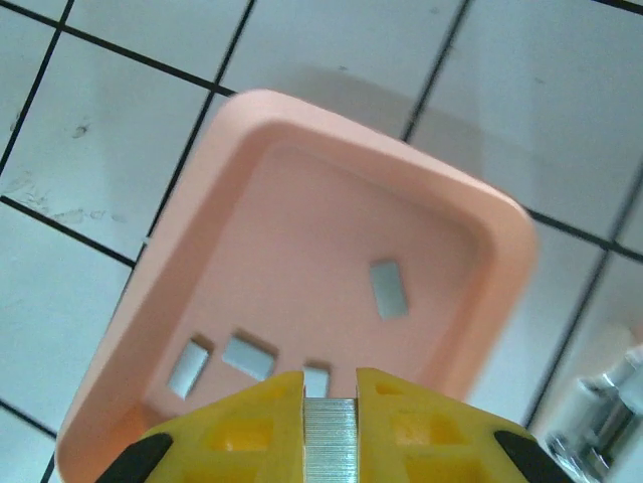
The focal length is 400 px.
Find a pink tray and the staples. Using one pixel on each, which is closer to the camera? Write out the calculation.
Pink tray: at (302, 112), depth ≈ 15.8 cm
Staples: at (248, 356), depth ≈ 18.8 cm
Compare the depths: 15.8 < 18.8
Closer to the camera: pink tray
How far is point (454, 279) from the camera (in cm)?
17.8
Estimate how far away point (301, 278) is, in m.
0.19
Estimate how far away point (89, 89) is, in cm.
21.3
